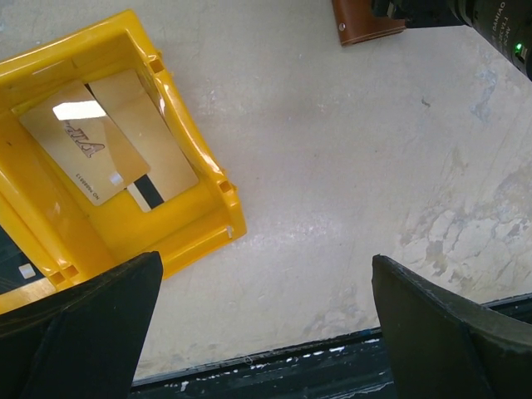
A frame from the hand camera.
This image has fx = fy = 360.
Q1. Poking the tan card at (69,124) so it moves away from the image's vertical centre line: left or right side? Format: JSON
A1. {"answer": "right"}

Q2. Poking the brown card holder at (360,28) so it moves toward the image's vertical centre line: left or right side? Format: JSON
A2. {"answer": "right"}

